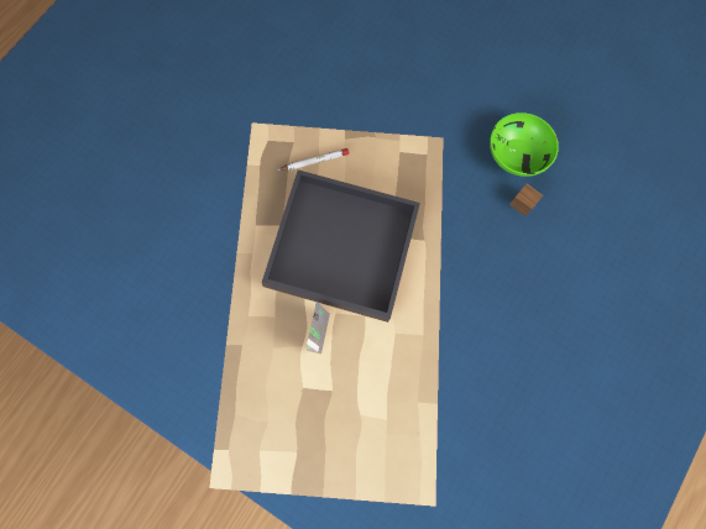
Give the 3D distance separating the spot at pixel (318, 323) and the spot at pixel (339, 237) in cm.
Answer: about 11.9 centimetres
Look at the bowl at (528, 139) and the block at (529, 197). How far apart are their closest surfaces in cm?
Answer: about 1.0 centimetres
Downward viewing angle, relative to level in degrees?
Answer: about 74 degrees
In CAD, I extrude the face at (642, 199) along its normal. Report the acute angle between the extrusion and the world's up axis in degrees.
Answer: about 0 degrees
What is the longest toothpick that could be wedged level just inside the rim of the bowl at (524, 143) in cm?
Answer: about 8.1 centimetres
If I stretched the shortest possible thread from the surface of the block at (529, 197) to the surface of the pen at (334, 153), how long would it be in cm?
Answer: about 21.2 centimetres
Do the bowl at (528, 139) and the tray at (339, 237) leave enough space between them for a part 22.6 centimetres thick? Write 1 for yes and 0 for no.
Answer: 0
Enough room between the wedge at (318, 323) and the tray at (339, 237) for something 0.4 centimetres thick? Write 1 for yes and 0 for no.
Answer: 1
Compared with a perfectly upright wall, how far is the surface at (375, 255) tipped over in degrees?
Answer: about 90 degrees
